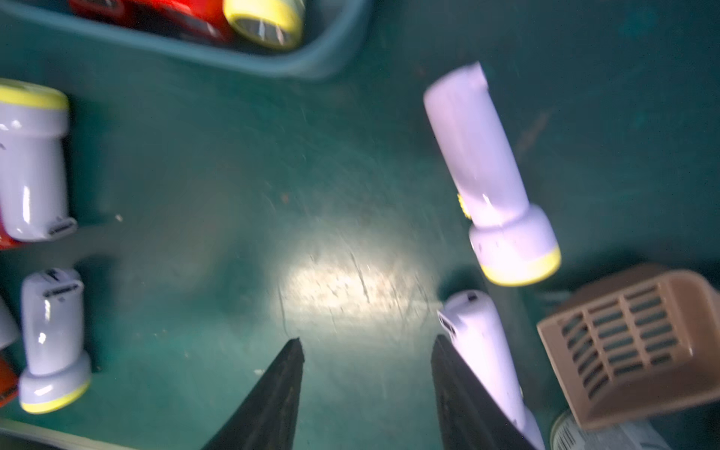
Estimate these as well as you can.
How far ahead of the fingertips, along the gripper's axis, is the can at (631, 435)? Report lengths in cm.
Approximately 3.2 cm.
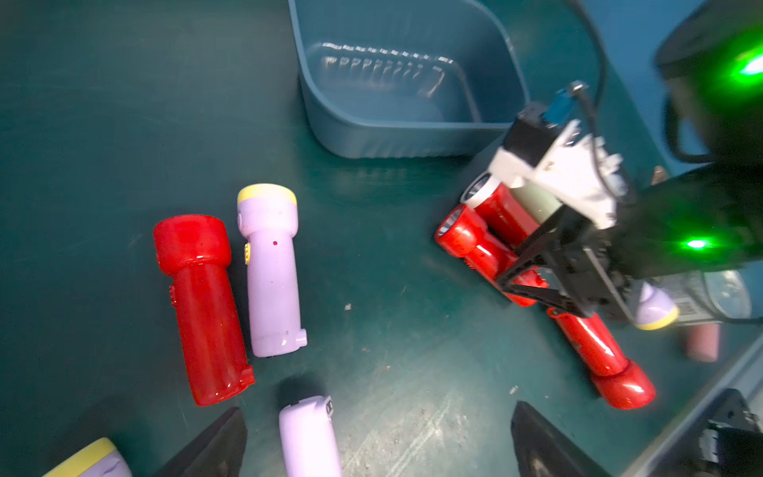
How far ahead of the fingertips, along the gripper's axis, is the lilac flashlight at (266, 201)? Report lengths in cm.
Approximately 12.5 cm.
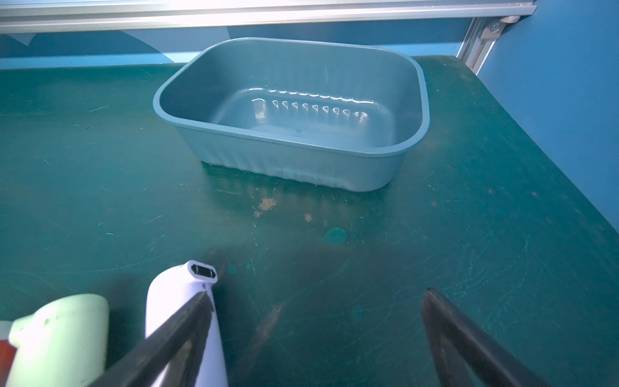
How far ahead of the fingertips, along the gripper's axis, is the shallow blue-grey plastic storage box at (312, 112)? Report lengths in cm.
Approximately 24.4 cm.
